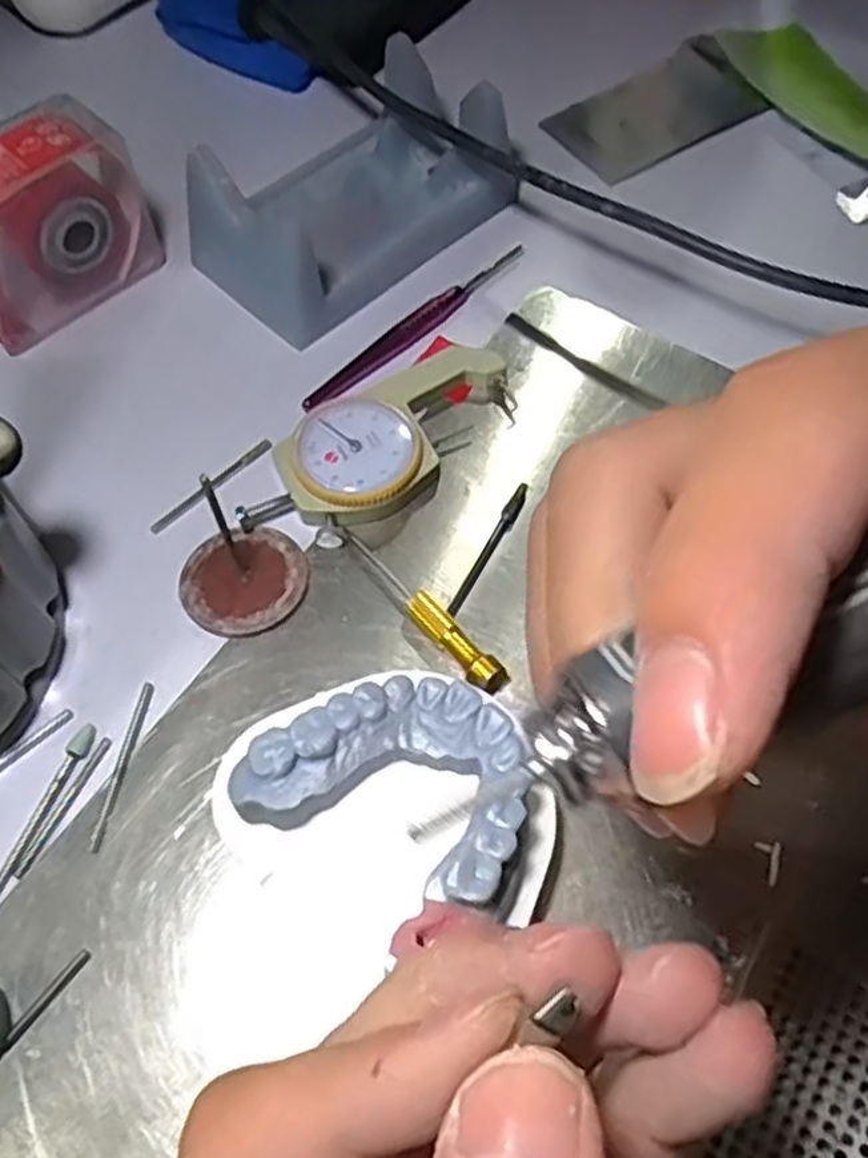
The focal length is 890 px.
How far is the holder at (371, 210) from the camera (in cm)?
30.3
